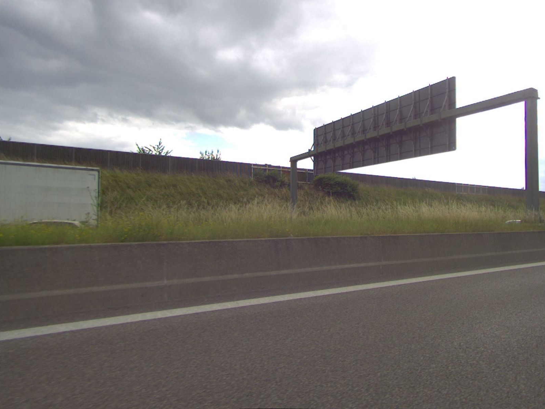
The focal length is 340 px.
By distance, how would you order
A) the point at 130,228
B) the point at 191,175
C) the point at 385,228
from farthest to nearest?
1. the point at 191,175
2. the point at 385,228
3. the point at 130,228

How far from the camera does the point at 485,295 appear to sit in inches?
227

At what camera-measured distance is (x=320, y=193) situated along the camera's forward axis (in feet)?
139

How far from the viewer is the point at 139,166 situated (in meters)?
35.6

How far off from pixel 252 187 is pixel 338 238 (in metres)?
31.6

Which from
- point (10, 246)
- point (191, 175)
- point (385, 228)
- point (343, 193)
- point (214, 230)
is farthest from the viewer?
point (343, 193)

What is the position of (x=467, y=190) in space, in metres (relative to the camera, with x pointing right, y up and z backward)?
(37.78, 2.59, -64.12)

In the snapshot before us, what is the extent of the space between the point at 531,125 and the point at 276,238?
52.1 ft

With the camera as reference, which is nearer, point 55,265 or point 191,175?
point 55,265

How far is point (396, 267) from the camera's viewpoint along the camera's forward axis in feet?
26.4

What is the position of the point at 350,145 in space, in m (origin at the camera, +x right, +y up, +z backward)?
(6.39, 4.65, -27.40)

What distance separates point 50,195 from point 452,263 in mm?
16833

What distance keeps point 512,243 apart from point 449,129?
35.6ft

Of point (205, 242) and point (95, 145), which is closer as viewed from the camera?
point (205, 242)

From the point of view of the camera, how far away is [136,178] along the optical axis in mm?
17775

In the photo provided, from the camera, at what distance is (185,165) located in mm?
37871

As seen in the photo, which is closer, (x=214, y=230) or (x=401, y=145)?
(x=214, y=230)

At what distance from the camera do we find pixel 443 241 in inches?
359

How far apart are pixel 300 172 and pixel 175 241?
1583 inches

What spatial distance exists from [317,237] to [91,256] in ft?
13.7

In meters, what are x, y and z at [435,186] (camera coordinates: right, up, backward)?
(29.38, 3.12, -59.82)

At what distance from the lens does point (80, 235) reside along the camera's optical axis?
5384 mm

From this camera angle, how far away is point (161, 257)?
5.50m
